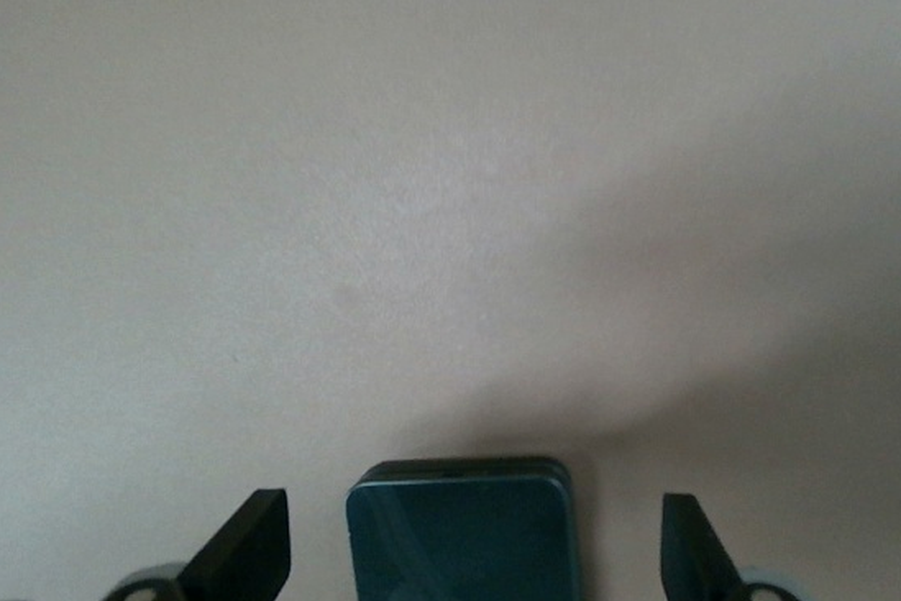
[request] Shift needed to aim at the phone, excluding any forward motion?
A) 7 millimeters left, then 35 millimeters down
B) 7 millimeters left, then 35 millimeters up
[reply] A
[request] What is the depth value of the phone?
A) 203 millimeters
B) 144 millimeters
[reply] A
